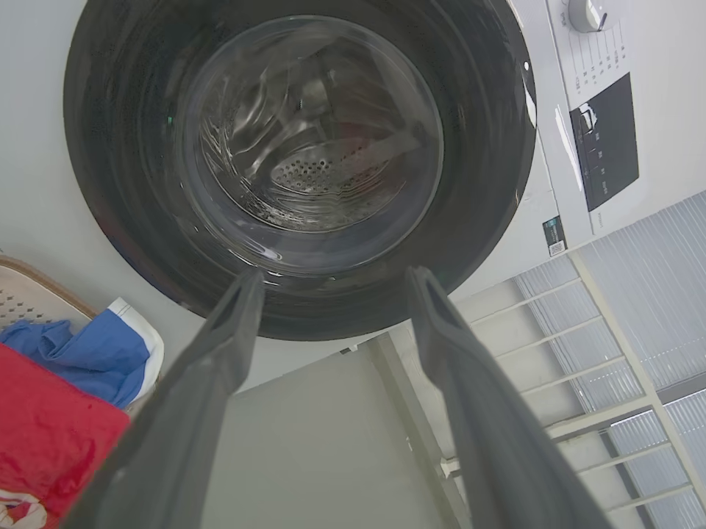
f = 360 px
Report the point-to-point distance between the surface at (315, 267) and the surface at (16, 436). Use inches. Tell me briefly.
Approximately 15 in.
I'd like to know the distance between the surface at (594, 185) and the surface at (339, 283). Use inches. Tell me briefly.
About 15 in.
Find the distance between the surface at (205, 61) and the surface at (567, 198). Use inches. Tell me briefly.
About 19 in, straight-line.
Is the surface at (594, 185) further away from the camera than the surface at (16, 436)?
yes
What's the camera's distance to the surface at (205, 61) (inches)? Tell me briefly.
Its depth is about 14 in.
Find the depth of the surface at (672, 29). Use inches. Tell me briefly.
Estimated at 16 in.
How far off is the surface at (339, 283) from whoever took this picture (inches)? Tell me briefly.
I'd estimate 20 in.
